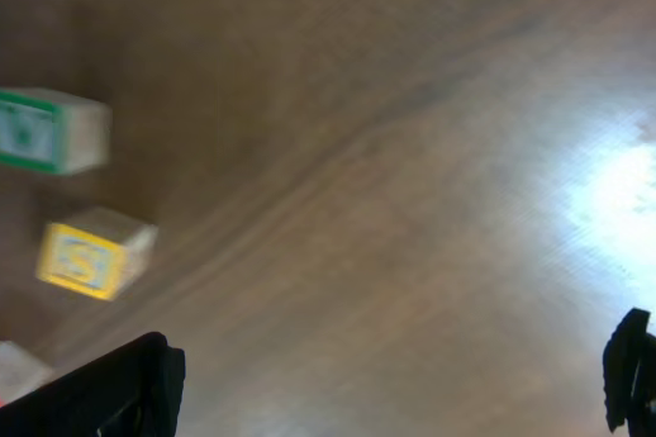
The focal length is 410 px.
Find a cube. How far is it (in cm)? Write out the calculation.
Position in the image: (99, 245)
Edges: (46, 235), (146, 268)
Size in pixels = √((146 − 46)² + (268 − 235)²) = 105 px
Physical size ≈ 4.9 cm
Distance = focal length × physical size ÷ size in pixels = 410 × 4.9 ÷ 105 = 19.1 cm
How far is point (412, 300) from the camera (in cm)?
23.5
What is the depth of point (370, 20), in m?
0.191
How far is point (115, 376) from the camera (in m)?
0.071
